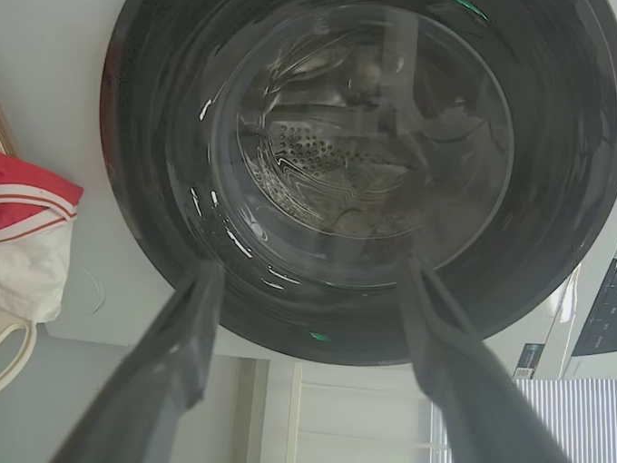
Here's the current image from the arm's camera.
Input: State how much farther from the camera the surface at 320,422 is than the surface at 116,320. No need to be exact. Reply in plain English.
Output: It's 147 centimeters deeper.
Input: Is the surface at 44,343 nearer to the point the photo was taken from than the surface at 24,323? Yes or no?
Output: No.
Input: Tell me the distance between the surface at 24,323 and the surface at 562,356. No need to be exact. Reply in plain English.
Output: About 64 centimeters.
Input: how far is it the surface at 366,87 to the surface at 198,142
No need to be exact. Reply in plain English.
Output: approx 18 centimeters
